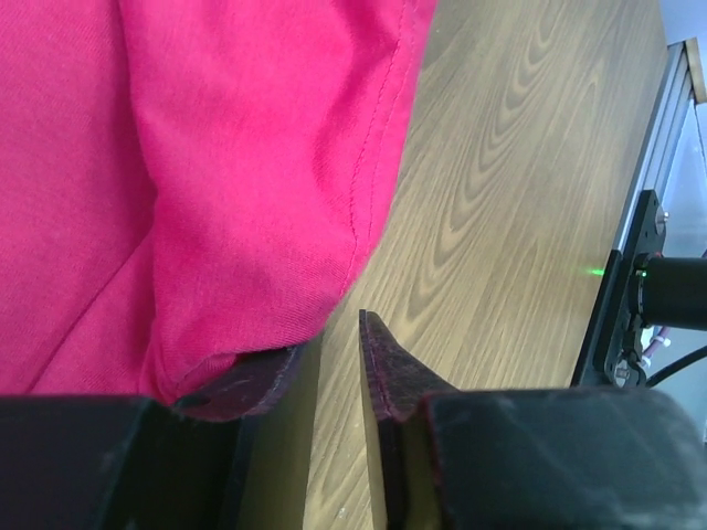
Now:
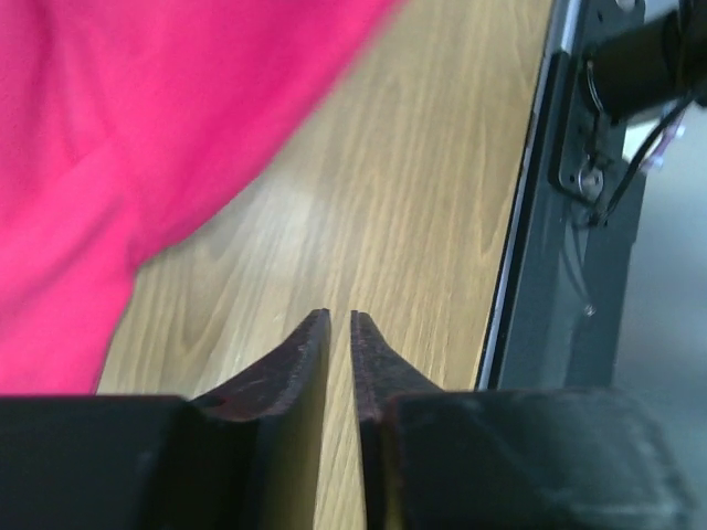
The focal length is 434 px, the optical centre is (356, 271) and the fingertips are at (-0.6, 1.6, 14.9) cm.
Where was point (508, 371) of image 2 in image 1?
out of view
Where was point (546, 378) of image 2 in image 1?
out of view
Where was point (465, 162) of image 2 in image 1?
[556, 333]
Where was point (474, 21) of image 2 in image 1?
[584, 207]
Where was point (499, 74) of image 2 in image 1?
[587, 259]
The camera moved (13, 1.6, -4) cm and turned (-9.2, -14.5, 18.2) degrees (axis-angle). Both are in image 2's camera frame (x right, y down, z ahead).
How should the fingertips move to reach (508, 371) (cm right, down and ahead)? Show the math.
Same point in image 1: out of view, so can't triangulate
Depth by eye ≈ 30.2 cm
Right of the camera = (x - centre x) · depth / focal length = (508 - 356) · 30.2 / 434 = 10.6 cm
Down from the camera = (y - centre y) · depth / focal length = (371 - 271) · 30.2 / 434 = 7.0 cm
Offset = (right, down, depth) - fingertips = (10.6, 7.0, 30.2) - (-0.6, 1.6, 14.9) = (11.2, 5.4, 15.3) cm
Between the fingers? no
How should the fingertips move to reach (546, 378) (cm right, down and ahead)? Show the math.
Same point in image 1: out of view, so can't triangulate
Depth by eye ≈ 31.8 cm
Right of the camera = (x - centre x) · depth / focal length = (546 - 356) · 31.8 / 434 = 13.9 cm
Down from the camera = (y - centre y) · depth / focal length = (378 - 271) · 31.8 / 434 = 7.8 cm
Offset = (right, down, depth) - fingertips = (13.9, 7.8, 31.8) - (-0.6, 1.6, 14.9) = (14.5, 6.2, 16.9) cm
Between the fingers? no
